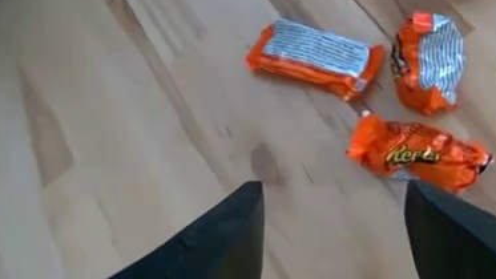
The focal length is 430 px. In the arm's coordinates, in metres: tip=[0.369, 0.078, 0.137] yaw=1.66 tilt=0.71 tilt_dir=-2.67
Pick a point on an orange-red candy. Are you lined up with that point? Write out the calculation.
Orange-red candy: at (403, 150)
Where the gripper would land if it went straight down: (400, 227)
Gap right in the picture ≈ 0.006 m
Gap up in the picture ≈ 0.040 m
Picture right, in the arm's axes = (cos(yaw), sin(yaw)) = (cos(1.66), sin(1.66)) = (-0.089, 0.996)
Picture up, in the arm's axes = (-sin(yaw), cos(yaw)) = (-0.996, -0.089)
Move = gap right × picture right + gap up × picture up = 0.006 × (-0.089, 0.996) + 0.040 × (-0.996, -0.089) = (-0.040, 0.002) m
New position = tip + move = (0.369, 0.078) + (-0.040, 0.002) = (0.329, 0.080) m
Length of the move = √((-0.040)² + 0.002²) = 0.040 m
Lined up (within 0.02 m)? 0.040 ≥ 0.02, so no
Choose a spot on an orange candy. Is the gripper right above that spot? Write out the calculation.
Orange candy: at (297, 52)
Where the gripper would land if it went straight down: (400, 227)
Gap right in the picture ≈ -0.056 m
Gap up in the picture ≈ 0.108 m
Picture right, in the arm's axes = (cos(yaw), sin(yaw)) = (cos(1.66), sin(1.66)) = (-0.089, 0.996)
Picture up, in the arm's axes = (-sin(yaw), cos(yaw)) = (-0.996, -0.089)
Move = gap right × picture right + gap up × picture up = -0.056 × (-0.089, 0.996) + 0.108 × (-0.996, -0.089) = (-0.103, -0.065) m
New position = tip + move = (0.369, 0.078) + (-0.103, -0.065) = (0.266, 0.013) m
Length of the move = √((-0.103)² + (-0.065)²) = 0.122 m
Lined up (within 0.02 m)? 0.122 ≥ 0.02, so no
